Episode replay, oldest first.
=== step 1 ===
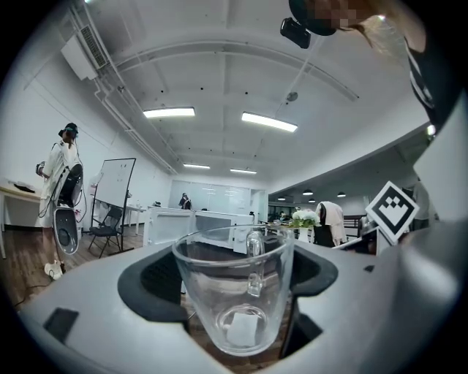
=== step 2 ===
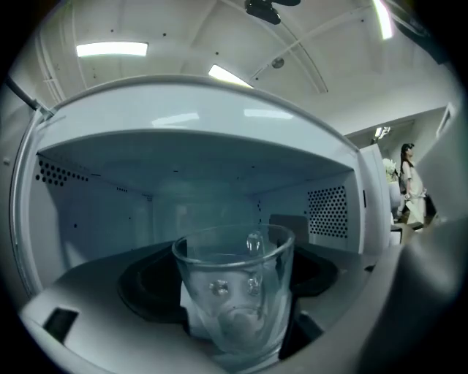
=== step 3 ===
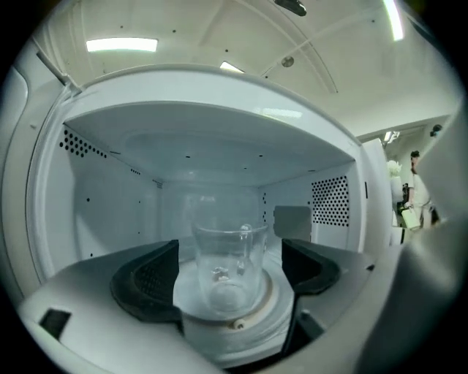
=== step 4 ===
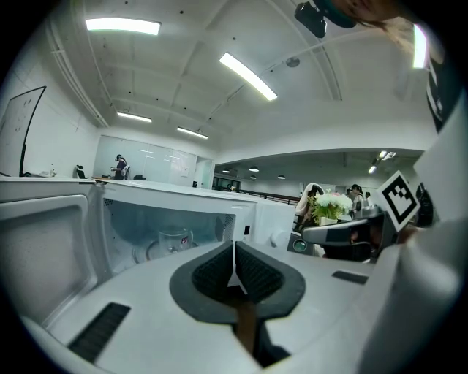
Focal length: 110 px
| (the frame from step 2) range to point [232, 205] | 0.31 meters. |
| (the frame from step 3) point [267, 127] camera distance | 0.07 meters. |
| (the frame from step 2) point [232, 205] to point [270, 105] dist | 0.27 meters. |
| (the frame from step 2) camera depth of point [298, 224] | 0.17 meters. |
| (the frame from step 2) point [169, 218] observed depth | 0.25 meters. |
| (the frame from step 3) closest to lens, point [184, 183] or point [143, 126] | Point [143, 126]. |
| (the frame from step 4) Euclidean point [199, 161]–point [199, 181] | 1.02 meters. |
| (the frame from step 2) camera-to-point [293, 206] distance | 0.19 meters. |
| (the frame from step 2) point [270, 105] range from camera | 0.06 meters. |
